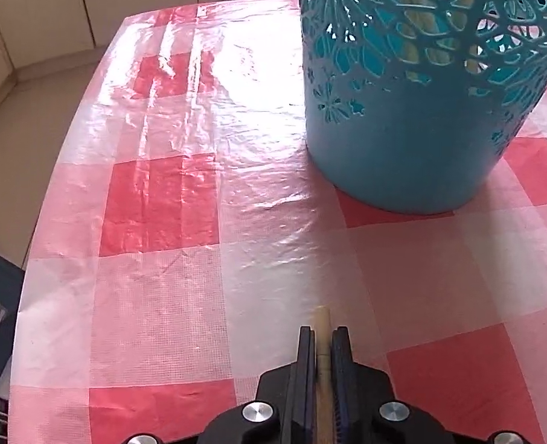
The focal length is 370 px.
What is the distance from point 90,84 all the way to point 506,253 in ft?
0.883

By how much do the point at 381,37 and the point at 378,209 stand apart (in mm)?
83

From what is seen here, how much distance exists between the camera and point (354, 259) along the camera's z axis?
0.488 feet

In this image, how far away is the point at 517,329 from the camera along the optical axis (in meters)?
0.126

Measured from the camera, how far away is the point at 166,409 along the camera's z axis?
112 mm

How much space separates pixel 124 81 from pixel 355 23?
17.7 centimetres

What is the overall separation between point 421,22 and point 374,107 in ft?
0.126

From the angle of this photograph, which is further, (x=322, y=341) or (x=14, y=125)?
(x=14, y=125)

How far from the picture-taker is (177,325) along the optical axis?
13.1 cm

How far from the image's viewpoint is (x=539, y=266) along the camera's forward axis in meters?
0.143

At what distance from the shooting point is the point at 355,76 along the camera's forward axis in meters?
0.118

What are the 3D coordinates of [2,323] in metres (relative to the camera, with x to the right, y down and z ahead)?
(-0.504, 0.172, 0.528)

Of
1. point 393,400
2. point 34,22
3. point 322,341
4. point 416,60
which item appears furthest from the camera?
point 34,22

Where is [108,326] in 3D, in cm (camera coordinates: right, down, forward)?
(-6.5, 3.9, 13.0)

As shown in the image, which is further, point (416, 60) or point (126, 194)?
point (126, 194)

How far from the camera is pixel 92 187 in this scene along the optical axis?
0.170 meters

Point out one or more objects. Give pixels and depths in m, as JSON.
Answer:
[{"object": "blue basket", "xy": [428, 33], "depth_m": 0.091}]

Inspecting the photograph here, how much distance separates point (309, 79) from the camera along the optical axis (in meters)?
0.149
